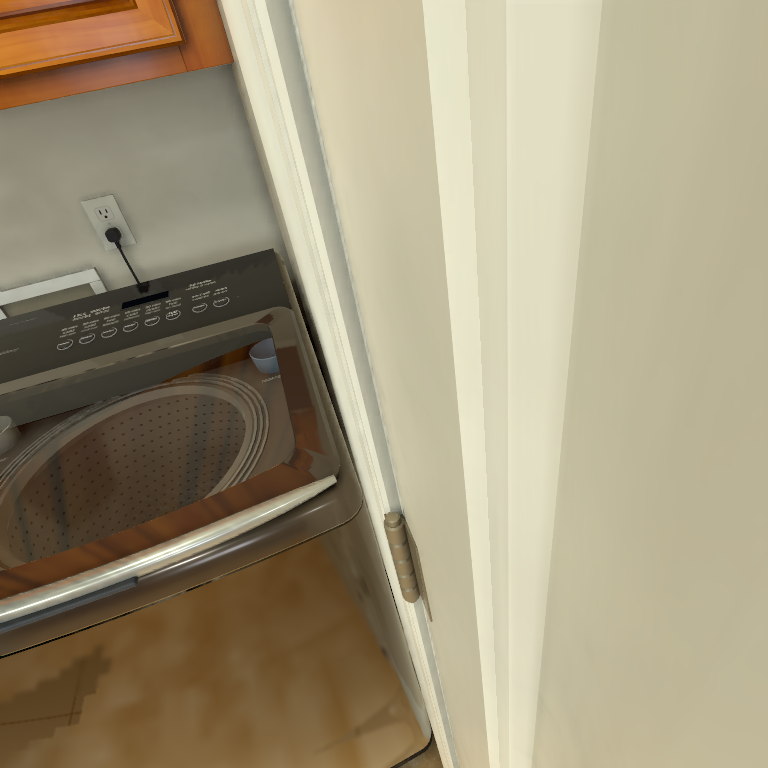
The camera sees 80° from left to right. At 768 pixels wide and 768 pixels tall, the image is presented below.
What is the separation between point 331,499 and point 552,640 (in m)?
0.466

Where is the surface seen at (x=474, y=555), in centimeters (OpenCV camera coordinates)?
(2.8, 5.3, 14.1)

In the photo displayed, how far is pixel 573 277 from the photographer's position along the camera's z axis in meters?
0.068

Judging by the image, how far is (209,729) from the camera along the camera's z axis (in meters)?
0.743

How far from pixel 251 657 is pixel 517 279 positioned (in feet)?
2.488

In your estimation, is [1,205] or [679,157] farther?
[1,205]

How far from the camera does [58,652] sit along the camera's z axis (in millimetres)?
544

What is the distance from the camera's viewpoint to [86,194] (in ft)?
3.400

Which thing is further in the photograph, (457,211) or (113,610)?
(113,610)

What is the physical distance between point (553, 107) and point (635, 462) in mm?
48

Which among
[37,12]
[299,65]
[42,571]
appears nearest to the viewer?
[299,65]

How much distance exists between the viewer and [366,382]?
245mm

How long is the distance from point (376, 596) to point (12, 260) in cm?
110.8

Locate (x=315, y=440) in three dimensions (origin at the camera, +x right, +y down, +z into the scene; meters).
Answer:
(-0.092, 0.076, 0.617)

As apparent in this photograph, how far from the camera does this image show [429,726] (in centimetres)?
112.7

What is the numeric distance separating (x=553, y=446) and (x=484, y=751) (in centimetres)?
27.8

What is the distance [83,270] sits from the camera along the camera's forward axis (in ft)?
3.638

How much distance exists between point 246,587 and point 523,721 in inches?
18.85

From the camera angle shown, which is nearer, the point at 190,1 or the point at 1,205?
the point at 190,1

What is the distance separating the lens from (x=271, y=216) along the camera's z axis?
3.851 feet

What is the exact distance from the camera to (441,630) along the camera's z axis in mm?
303

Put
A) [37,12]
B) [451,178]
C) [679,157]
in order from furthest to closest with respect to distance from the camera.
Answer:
[37,12] → [451,178] → [679,157]

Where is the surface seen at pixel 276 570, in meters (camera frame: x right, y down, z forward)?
(-0.138, 0.239, 0.589)
